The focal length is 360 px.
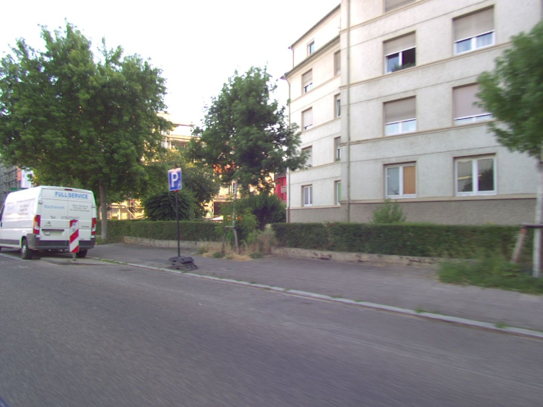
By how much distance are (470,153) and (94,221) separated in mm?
15373

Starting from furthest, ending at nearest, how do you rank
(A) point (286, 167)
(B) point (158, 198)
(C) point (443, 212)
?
1. (B) point (158, 198)
2. (C) point (443, 212)
3. (A) point (286, 167)

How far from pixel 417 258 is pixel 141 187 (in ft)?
51.6

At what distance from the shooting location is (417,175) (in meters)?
17.0

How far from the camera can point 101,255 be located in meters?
14.5

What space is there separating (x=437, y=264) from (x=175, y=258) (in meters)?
8.56

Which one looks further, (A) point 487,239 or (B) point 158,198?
(B) point 158,198

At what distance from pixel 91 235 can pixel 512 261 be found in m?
13.0

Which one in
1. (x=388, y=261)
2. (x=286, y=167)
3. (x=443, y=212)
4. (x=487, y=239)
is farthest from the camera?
(x=443, y=212)

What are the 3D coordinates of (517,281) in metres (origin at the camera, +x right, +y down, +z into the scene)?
(4.86, 1.51, 7.19)

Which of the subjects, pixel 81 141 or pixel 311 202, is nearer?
pixel 81 141

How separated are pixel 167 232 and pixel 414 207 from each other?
38.5 feet

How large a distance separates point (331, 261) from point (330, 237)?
84 cm

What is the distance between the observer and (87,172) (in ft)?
61.6

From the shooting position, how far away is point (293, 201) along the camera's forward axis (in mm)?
30657

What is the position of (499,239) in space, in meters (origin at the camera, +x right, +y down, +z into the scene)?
(5.42, 0.84, 8.66)

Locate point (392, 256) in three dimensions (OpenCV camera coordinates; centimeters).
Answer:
(342, 144, 1021)

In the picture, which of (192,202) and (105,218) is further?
(192,202)

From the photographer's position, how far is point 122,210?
1984 inches

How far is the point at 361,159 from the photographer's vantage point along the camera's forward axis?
18.6 meters

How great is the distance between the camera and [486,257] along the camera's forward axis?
316 inches

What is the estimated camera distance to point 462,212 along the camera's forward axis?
50.9 ft

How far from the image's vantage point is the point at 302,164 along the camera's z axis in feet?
40.2
